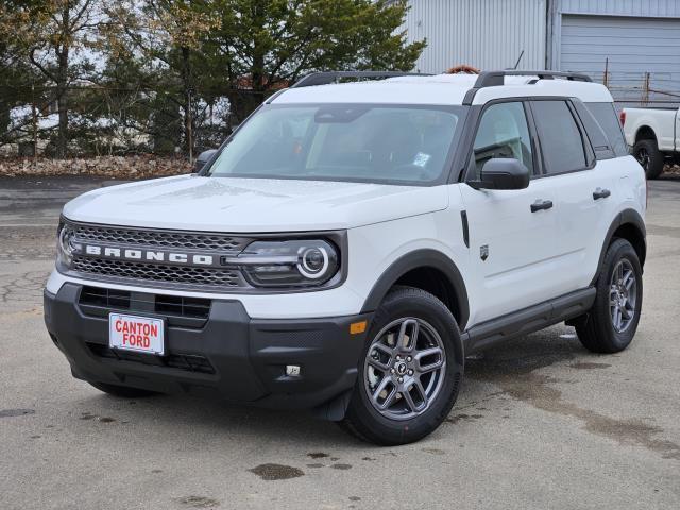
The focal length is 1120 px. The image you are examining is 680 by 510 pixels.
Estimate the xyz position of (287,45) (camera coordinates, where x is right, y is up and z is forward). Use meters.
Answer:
(-1.07, 4.26, 22.69)

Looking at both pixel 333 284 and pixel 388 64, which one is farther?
pixel 388 64

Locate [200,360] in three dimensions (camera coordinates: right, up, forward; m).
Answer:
(-0.62, -0.47, 4.96)

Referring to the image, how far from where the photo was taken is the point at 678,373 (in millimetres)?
6750

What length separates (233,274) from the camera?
489 centimetres

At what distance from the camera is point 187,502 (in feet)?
14.7

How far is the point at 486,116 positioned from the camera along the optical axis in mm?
6160

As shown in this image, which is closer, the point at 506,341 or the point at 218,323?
the point at 218,323

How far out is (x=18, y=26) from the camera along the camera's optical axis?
21203 millimetres

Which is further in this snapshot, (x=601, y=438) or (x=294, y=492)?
(x=601, y=438)

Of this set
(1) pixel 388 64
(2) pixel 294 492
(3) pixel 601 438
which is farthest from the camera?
(1) pixel 388 64

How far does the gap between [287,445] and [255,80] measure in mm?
18921

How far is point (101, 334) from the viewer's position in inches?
202

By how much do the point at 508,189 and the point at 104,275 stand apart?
2094 millimetres

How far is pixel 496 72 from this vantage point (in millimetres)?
6363

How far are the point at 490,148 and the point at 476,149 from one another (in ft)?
0.52

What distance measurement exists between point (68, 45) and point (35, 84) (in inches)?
39.8

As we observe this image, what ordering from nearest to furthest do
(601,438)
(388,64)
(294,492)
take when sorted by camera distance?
(294,492), (601,438), (388,64)

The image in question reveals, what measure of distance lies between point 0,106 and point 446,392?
1795cm

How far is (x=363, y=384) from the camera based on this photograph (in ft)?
16.6

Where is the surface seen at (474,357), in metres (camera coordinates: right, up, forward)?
(0.87, -0.66, 7.24)

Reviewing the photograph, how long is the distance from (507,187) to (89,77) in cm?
1807

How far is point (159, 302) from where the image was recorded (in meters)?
5.03
